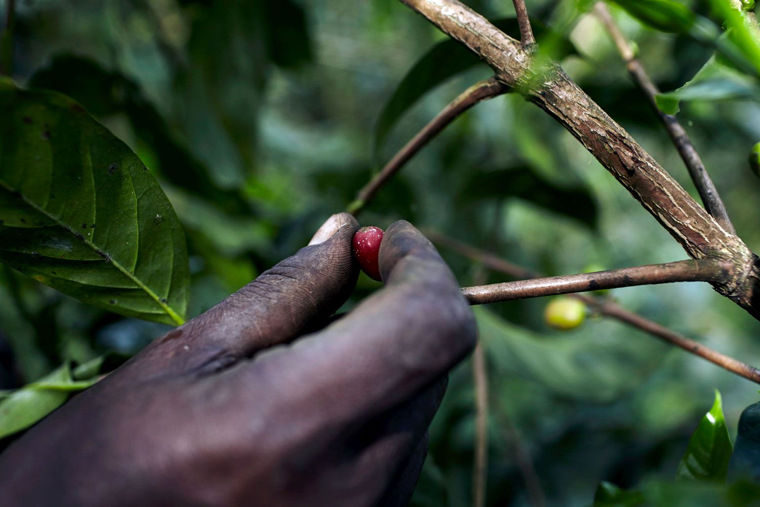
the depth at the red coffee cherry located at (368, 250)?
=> About 20.7 cm
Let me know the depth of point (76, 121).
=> About 19.5 cm
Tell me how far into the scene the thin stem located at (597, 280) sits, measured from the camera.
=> About 18.7 cm
